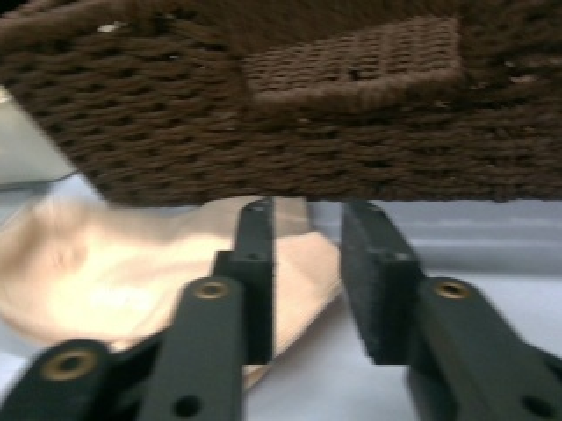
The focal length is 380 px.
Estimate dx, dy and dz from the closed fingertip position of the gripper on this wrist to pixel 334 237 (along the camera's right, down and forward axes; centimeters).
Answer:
(1.7, 0.4, 6.8)

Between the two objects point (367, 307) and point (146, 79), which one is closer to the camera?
point (367, 307)

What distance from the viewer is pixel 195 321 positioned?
60 mm

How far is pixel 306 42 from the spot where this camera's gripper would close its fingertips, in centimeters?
6.9

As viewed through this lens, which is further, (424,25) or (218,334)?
(424,25)

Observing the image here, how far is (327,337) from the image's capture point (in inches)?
5.53

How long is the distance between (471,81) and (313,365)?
11.3 cm

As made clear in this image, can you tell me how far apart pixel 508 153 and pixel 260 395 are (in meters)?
0.129

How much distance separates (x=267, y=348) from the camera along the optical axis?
0.074m

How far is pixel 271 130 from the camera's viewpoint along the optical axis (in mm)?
180

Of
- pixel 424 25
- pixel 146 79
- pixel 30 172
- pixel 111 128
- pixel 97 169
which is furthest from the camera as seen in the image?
pixel 30 172

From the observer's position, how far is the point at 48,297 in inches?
6.85

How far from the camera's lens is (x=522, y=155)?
5.64 inches

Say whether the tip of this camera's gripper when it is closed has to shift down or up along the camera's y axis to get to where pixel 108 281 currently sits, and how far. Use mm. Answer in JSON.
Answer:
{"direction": "down", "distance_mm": 24}

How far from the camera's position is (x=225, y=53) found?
14.4 centimetres

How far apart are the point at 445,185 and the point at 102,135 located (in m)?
0.181

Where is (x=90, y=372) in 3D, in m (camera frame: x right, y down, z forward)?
(-0.027, 0.023, 0.054)

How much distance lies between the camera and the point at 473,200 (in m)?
0.166

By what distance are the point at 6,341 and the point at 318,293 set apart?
0.577 feet

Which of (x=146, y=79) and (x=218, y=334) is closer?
(x=218, y=334)

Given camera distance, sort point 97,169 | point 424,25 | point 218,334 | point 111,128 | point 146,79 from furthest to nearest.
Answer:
point 97,169 > point 111,128 > point 146,79 > point 424,25 > point 218,334

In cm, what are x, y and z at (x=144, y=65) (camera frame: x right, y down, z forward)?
(-5.8, -6.2, 16.2)

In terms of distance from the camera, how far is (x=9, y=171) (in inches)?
12.90

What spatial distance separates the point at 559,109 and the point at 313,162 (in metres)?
0.096

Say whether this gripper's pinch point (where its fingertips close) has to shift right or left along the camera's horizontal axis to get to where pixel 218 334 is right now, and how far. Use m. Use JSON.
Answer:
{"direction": "left", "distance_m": 0.017}

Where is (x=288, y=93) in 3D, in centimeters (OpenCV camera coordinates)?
(0.3, -4.7, 15.3)

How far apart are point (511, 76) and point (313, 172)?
0.088 metres
